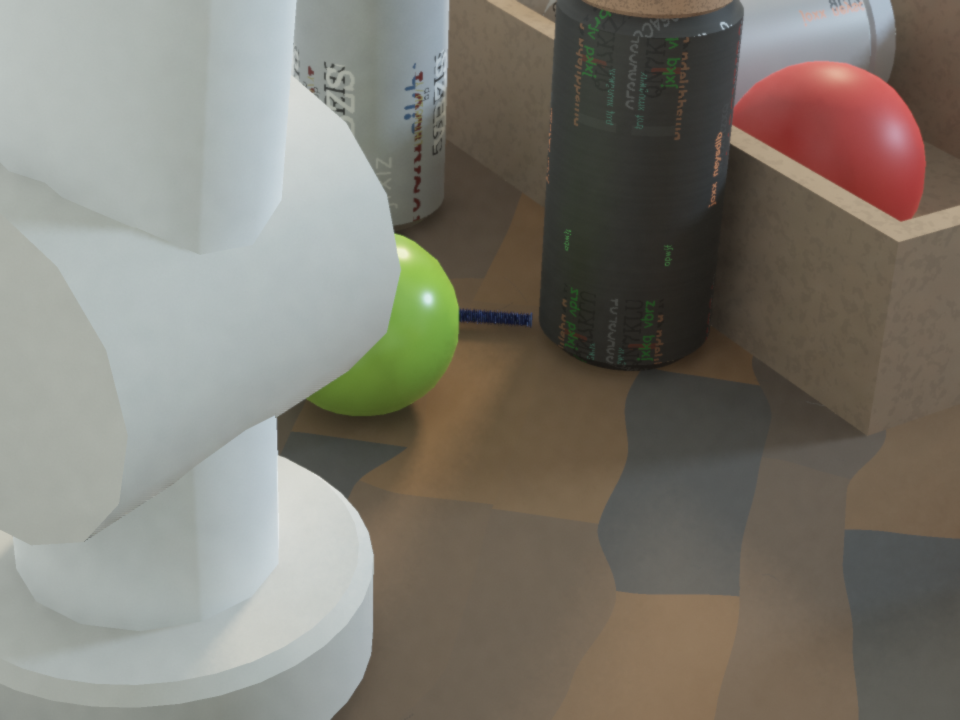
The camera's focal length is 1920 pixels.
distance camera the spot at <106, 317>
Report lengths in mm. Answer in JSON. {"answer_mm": 427}
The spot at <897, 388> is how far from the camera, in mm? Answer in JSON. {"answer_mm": 659}
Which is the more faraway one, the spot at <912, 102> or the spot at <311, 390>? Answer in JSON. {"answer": "spot at <912, 102>"}
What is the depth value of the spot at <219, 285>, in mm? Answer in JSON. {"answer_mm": 451}
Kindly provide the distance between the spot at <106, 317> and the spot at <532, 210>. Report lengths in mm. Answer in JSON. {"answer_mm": 397}
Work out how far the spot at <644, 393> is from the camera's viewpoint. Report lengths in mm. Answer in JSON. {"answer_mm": 682}
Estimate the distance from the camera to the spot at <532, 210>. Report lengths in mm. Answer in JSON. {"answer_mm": 807}
